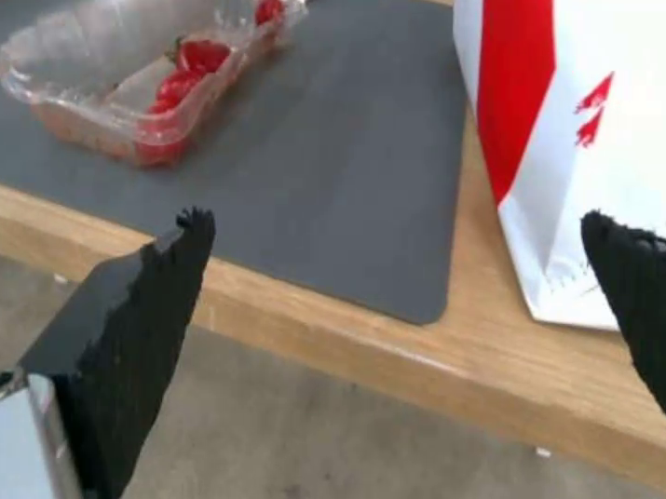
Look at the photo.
the point at (x=645, y=87) camera depth - 6 inches.
the point at (x=69, y=151) or the point at (x=271, y=453) farther away - The point at (x=271, y=453).
farther from camera (the point at (x=12, y=302) vs the point at (x=249, y=96)) - The point at (x=12, y=302).
distance camera to the point at (x=198, y=77) - 11 inches.
measured depth of the point at (x=82, y=378) - 3 inches.
